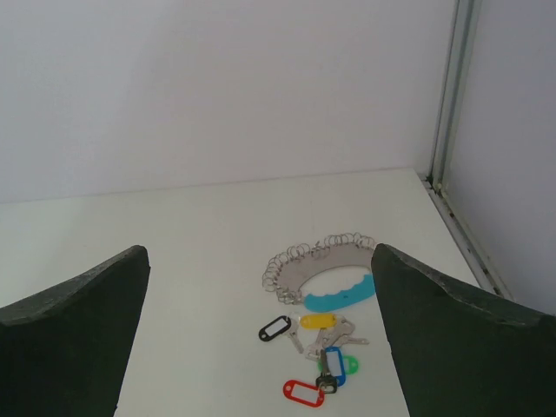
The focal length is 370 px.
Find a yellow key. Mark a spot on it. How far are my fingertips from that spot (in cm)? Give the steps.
Where the fingertips would meet: pixel (259, 252), depth ≈ 14.9 cm
Yellow key: pixel (315, 321), depth ≈ 50.2 cm
Forward = object depth − fingertip depth = 50.2 − 14.9 = 35.3 cm
Right of the fingertips ≈ 7.1 cm
Down from the fingertips ≈ 13.3 cm
Straight-line distance = √(forward² + right² + down²) = √(35.3² + 7.1² + 13.3²) = 38.4 cm
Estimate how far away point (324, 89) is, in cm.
69.1
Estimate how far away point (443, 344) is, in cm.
9.2
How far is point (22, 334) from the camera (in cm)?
7.1
